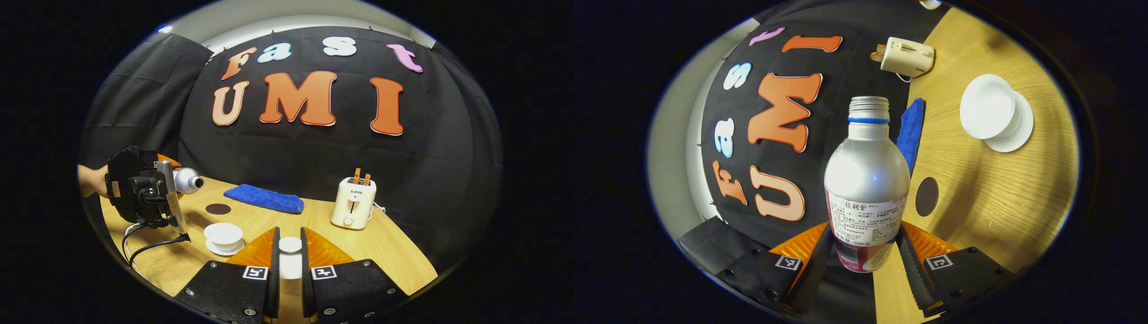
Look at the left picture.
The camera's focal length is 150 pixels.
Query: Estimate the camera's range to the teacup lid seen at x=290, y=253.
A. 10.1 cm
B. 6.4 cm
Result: A
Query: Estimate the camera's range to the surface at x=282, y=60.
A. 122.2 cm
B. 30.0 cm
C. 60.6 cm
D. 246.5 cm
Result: C
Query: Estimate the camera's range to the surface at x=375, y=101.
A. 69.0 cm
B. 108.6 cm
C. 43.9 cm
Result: C
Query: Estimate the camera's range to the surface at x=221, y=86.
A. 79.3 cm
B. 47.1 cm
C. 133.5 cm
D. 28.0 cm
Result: A
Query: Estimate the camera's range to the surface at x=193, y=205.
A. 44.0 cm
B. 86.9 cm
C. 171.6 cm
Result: A
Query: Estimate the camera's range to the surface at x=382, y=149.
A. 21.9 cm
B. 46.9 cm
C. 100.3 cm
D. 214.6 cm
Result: B
